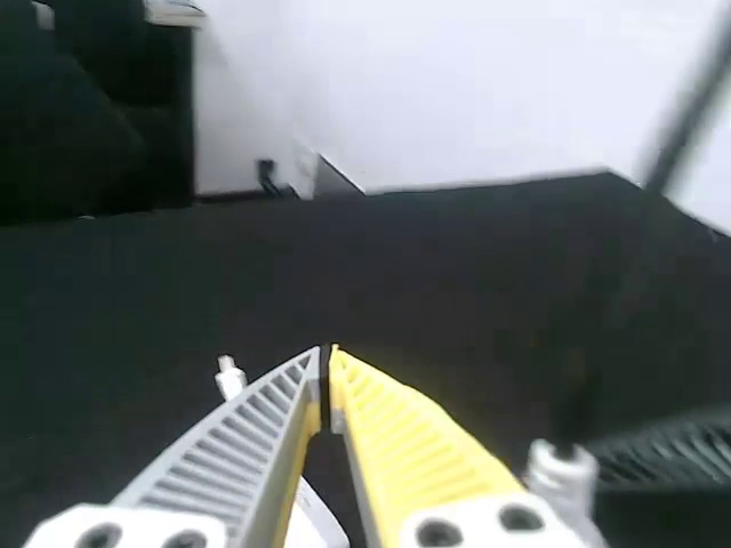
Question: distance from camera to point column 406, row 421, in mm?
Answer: 98 mm.

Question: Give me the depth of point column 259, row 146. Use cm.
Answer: 123.1 cm.

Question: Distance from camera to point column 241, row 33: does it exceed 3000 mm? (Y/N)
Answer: N.

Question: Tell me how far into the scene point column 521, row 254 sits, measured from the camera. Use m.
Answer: 0.495 m.

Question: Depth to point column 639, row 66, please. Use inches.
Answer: 23.9 in.

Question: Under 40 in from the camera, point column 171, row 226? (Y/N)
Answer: Y.

